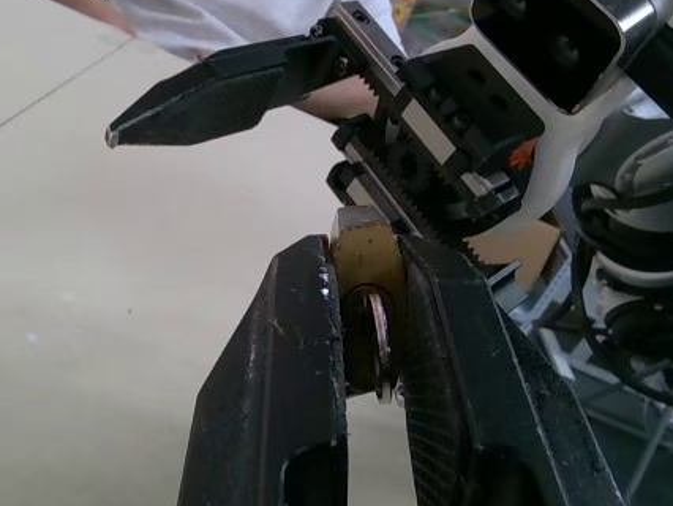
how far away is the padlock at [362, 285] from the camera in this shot The camera is 9.0 centimeters from the padlock at [362, 285].
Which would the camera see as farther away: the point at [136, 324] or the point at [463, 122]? The point at [136, 324], it's more distant.
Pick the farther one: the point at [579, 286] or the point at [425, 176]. The point at [579, 286] is further away.
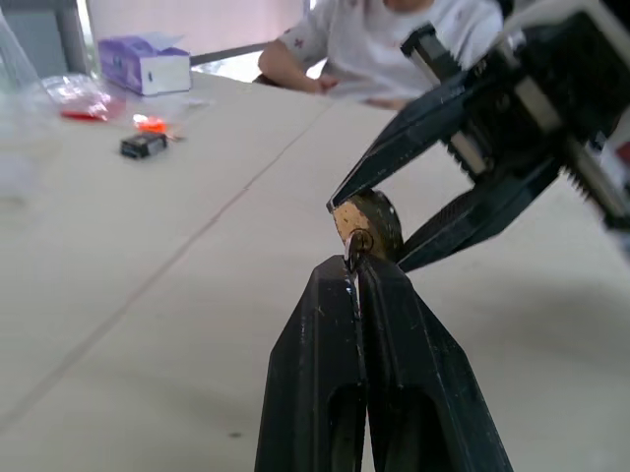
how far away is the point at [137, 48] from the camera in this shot Close to 56.9 centimeters.
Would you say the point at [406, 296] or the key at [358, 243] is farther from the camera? Probably the key at [358, 243].
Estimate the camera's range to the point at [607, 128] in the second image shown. Depth: 11.8 centimeters.
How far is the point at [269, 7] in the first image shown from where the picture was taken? Somewhere near 89.7 centimeters.
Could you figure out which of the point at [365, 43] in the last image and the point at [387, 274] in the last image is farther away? The point at [365, 43] in the last image is further.
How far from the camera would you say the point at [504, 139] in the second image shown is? 13.2 centimeters or so.
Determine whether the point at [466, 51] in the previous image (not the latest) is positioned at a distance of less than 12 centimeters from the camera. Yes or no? no
